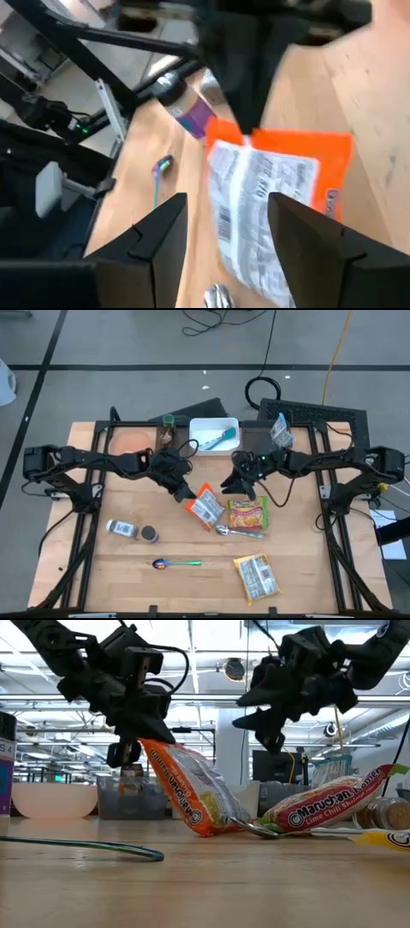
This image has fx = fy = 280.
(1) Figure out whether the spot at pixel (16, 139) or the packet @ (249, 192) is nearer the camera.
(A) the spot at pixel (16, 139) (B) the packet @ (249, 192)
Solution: B
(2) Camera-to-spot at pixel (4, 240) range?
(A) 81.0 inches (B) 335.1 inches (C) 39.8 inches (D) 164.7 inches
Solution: C
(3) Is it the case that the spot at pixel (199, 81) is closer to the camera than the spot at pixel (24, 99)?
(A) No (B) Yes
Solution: B
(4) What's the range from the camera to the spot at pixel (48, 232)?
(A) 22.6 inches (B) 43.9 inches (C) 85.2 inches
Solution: B
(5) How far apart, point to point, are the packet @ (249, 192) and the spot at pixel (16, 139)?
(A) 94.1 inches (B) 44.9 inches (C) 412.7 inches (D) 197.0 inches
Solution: B
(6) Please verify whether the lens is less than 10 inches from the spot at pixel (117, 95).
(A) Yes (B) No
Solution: B
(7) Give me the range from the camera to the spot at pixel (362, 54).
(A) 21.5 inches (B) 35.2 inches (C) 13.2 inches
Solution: C
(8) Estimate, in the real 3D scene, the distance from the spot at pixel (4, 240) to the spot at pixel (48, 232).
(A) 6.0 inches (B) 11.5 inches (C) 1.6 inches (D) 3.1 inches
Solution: A
